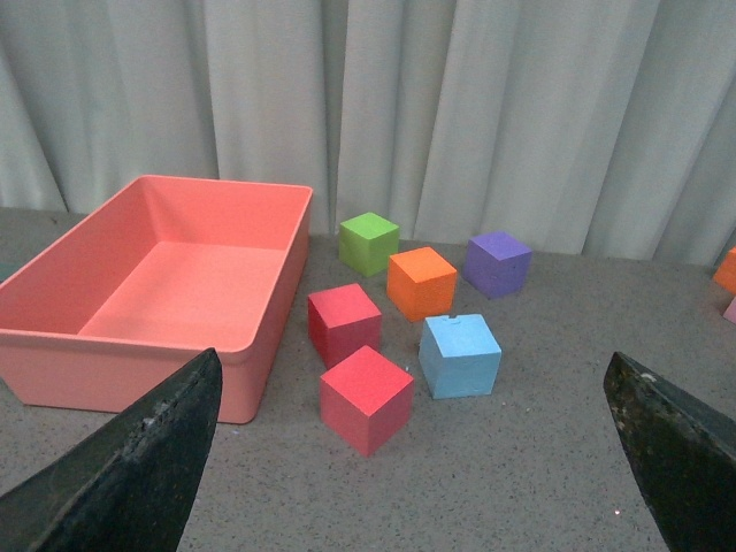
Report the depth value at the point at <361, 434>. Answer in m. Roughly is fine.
0.39
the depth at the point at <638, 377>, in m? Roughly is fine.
0.09
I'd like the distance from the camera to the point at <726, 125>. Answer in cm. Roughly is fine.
62
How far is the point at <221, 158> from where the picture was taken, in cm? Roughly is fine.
67
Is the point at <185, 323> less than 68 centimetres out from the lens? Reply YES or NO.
YES
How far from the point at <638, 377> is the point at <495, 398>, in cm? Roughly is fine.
40
